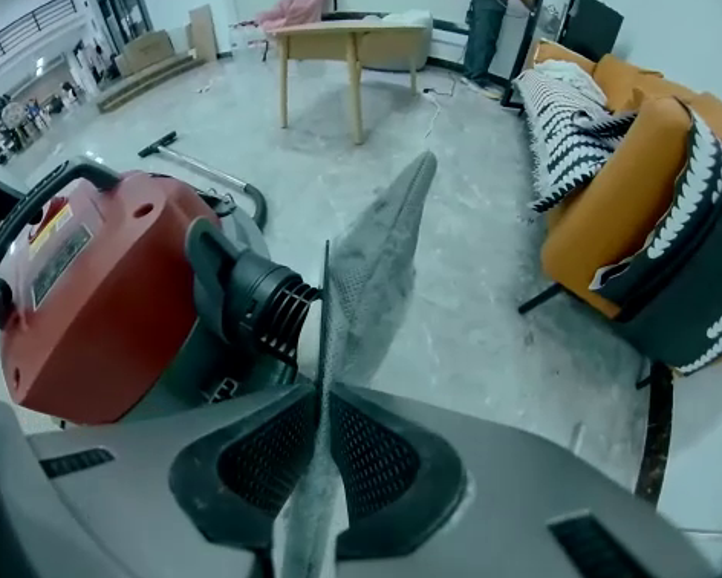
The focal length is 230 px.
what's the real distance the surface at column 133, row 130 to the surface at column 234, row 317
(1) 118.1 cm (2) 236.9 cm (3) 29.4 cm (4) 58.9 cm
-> 2
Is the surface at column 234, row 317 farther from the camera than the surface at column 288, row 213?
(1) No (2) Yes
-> 1
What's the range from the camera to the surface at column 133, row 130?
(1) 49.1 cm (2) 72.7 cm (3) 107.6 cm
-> 3
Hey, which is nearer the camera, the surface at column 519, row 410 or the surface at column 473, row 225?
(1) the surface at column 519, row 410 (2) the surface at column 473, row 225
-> 1
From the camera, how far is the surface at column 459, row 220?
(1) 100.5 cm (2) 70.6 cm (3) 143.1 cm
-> 2
